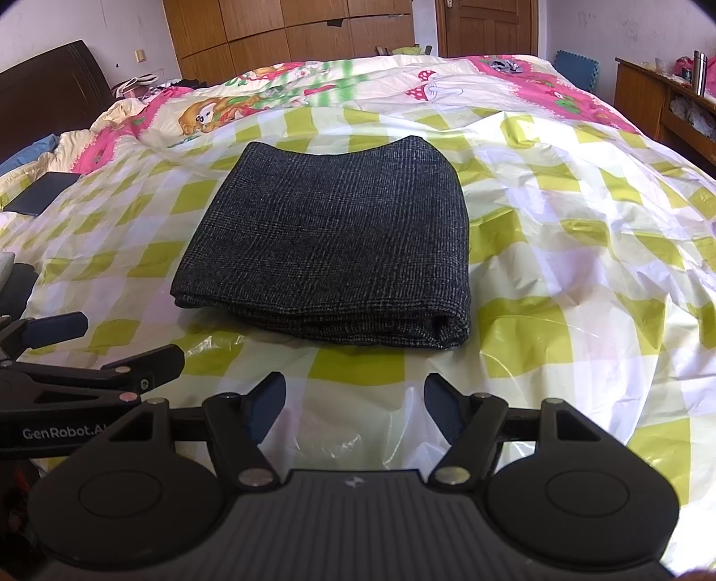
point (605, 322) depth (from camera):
16 cm
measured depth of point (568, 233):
25 cm
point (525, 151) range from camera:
36 cm
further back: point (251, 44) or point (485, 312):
point (251, 44)
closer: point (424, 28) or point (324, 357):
point (324, 357)
